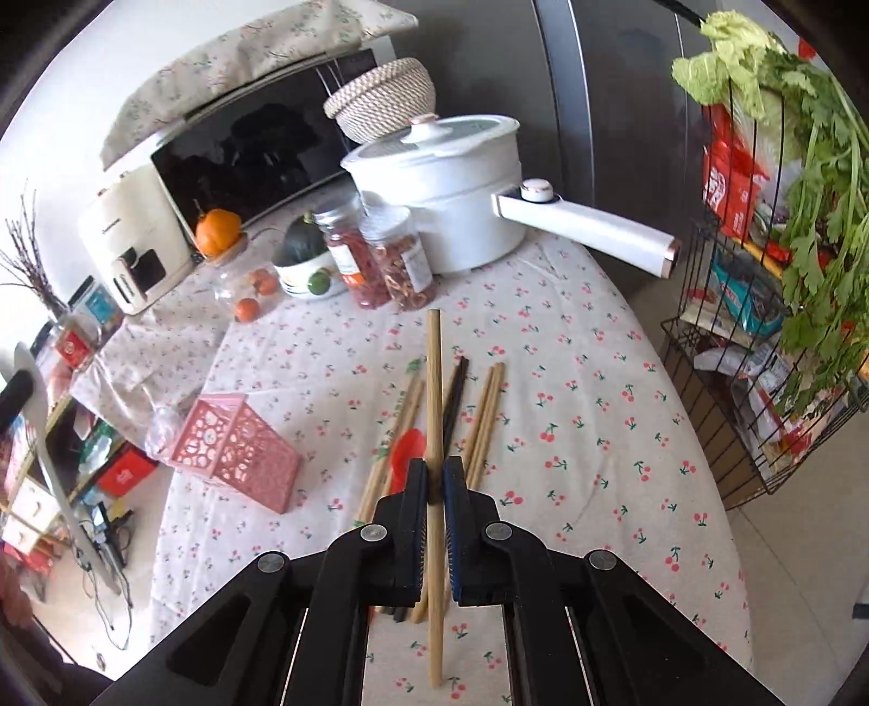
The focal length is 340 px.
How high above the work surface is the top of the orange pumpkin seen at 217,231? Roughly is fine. Its top is 192 millimetres up.
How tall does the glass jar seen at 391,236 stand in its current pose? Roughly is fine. It's 117 millimetres tall.
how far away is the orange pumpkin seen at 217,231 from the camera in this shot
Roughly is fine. That's 382 millimetres.
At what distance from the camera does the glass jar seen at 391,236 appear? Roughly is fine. It's about 323 millimetres away.
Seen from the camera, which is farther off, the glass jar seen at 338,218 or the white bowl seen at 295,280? The white bowl is the farther one.
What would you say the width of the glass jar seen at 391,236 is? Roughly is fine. Somewhere near 52 millimetres.
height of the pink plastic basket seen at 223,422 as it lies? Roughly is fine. It's 98 millimetres tall.
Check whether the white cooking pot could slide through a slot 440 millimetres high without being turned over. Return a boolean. true
